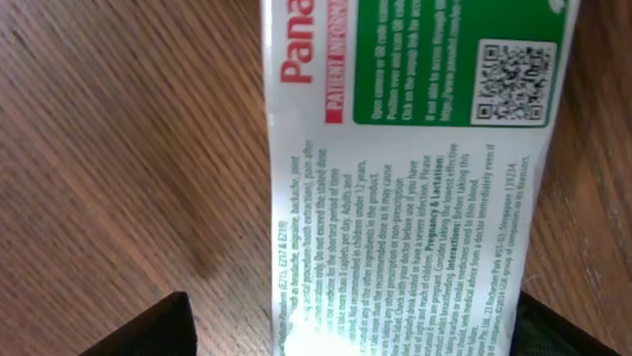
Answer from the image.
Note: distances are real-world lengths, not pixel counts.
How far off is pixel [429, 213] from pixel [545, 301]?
about 2.6 inches

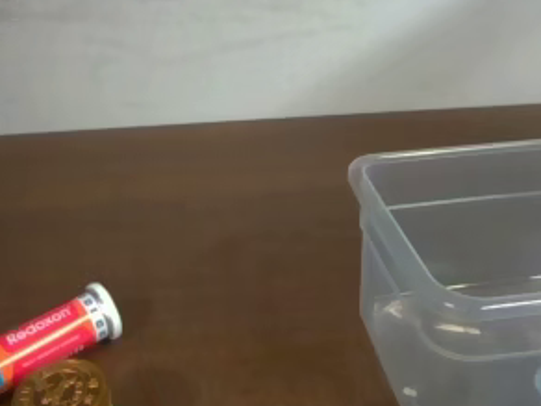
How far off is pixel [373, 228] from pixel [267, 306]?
about 4.4 inches

